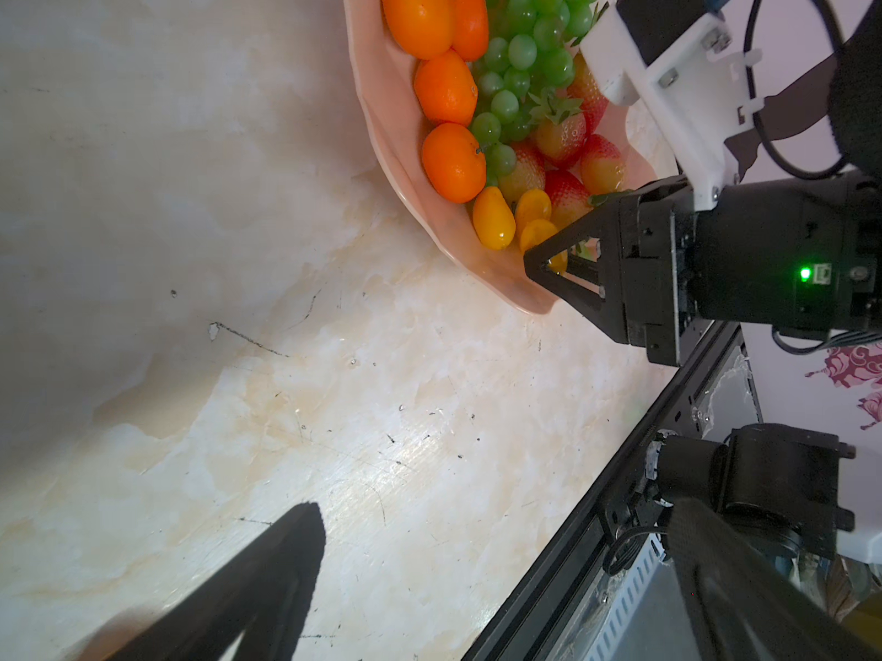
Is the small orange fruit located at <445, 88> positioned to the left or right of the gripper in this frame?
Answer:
left
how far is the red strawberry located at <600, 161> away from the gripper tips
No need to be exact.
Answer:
245 millimeters
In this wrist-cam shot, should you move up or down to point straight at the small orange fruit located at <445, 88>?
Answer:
up
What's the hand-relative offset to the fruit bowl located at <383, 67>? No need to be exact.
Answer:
left 56 millimeters, up 110 millimeters, forward 165 millimeters
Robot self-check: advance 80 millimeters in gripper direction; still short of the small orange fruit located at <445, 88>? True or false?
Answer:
true
